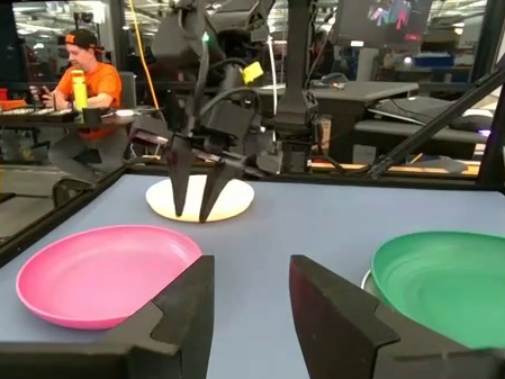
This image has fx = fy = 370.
which way does the translucent green plate near (x=481, y=286) need to move to get to the pink plate near (x=95, y=276)? left or right?
1. left
2. right
Answer:
1
Which vertical direction in the frame moves the gripper toward the translucent green plate near (x=481, y=286)?
1. up
2. down
Answer:
2
